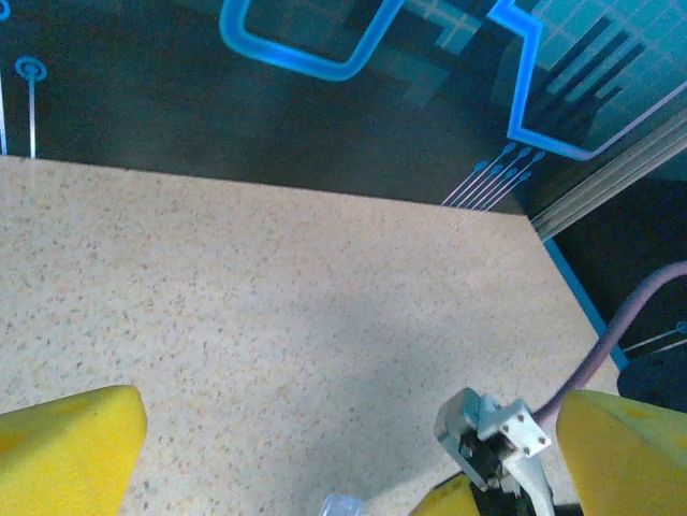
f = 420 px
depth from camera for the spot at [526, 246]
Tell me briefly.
The spot at [526, 246] sits 70.5 cm from the camera.
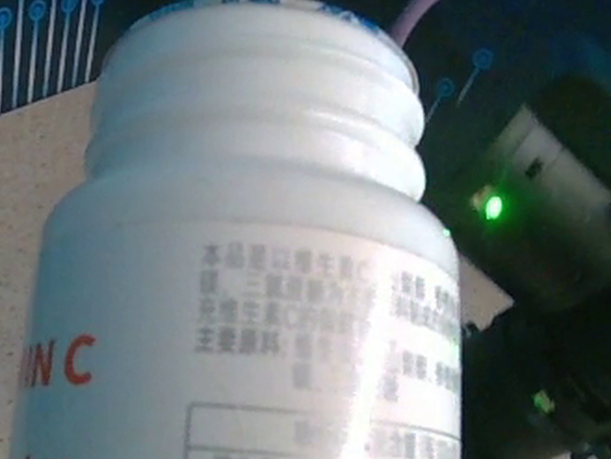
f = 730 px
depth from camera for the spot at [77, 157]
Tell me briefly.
The spot at [77, 157] sits 59.7 cm from the camera.
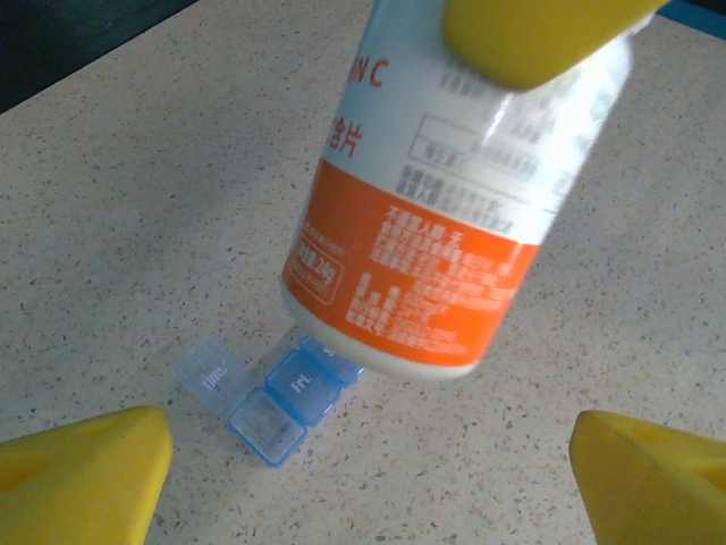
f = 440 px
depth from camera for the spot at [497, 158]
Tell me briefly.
The spot at [497, 158] sits 6.3 cm from the camera.
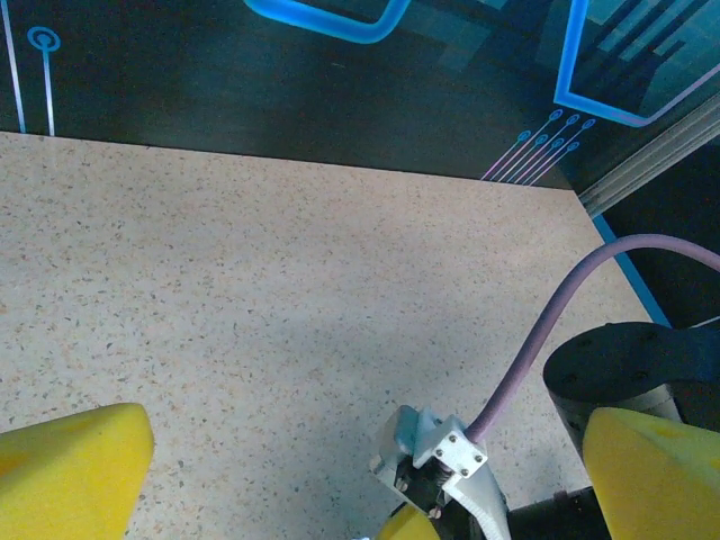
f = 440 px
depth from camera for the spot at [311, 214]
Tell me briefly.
The spot at [311, 214] sits 43.6 cm from the camera.
